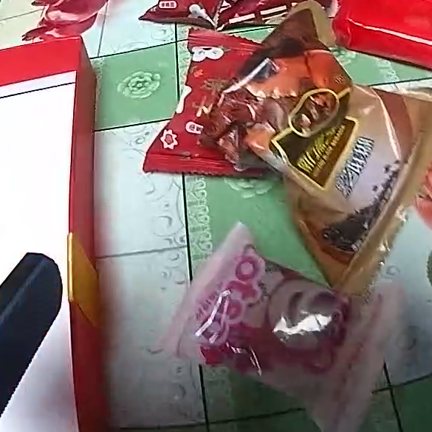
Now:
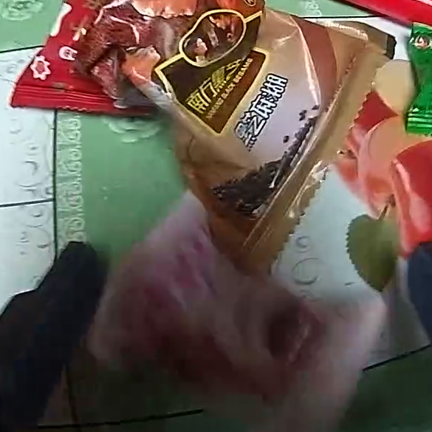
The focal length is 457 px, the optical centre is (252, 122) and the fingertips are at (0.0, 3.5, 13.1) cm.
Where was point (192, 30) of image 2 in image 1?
[297, 108]
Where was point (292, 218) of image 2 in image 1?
[383, 251]
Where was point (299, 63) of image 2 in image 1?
[382, 126]
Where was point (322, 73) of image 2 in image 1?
[400, 133]
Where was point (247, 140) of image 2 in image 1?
[345, 191]
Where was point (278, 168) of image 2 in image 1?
[369, 212]
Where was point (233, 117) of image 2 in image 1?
[333, 174]
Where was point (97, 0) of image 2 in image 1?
[214, 83]
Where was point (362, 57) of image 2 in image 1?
out of view
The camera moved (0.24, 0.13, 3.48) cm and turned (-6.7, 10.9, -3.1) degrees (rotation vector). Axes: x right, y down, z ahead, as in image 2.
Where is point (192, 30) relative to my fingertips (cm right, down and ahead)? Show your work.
In image 1: (297, 108)
Lens distortion: small
With the camera's turn undone = (297, 108) rotated by (6.7, -10.9, 3.1) degrees = (212, 54)
Parallax in y = 54 - 30 = 24 px
Pixels from centre = 54 - 122 = -68 px
Depth = (focal length * move down - pixels from centre * move ahead) / parallax = (457 * 0.13 - (-68) * 3.48) / 24 = (59.41 - (-236.64)) / 24 = 296.05 / 24 = 12.3 cm
Right of the camera = (x - centre x) * depth / focal length = (192 - 252) * 12.3 / 457 = -1.6 cm
Down from the camera = (y - centre y) * depth / focal length = (30 - 122) * 12.3 / 457 = -2.5 cm
From the fingertips = (right, down, depth) - fingertips = (-1.6, -2.5, 12.3) - (0.0, 3.5, 13.1) = (-1.6, -6.0, -0.8) cm
Between the fingers? no
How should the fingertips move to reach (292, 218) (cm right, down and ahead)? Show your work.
In image 1: (383, 251)
Lens distortion: too large to triangulate
Depth: about 12.5 cm
Right of the camera = (x - centre x) * depth / focal length = (292 - 252) * 12.5 / 457 = 1.1 cm
Down from the camera = (y - centre y) * depth / focal length = (218 - 122) * 12.5 / 457 = 2.6 cm
From the fingertips = (right, down, depth) - fingertips = (1.1, 2.6, 12.5) - (0.0, 3.5, 13.1) = (1.1, -0.9, -0.6) cm
Between the fingers? yes
